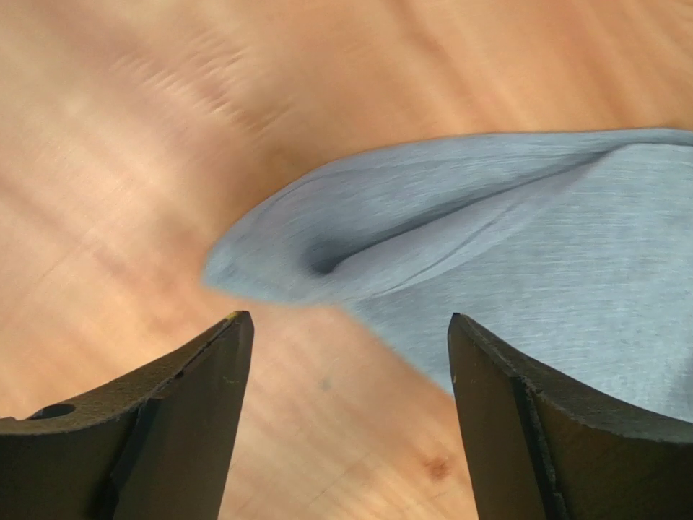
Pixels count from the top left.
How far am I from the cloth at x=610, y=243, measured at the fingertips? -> approx. 179 mm
